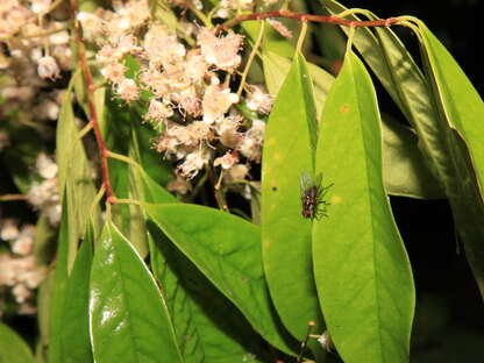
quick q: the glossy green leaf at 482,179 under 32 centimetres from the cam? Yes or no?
yes

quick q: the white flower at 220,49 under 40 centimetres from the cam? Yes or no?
yes

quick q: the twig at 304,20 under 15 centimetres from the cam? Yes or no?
no

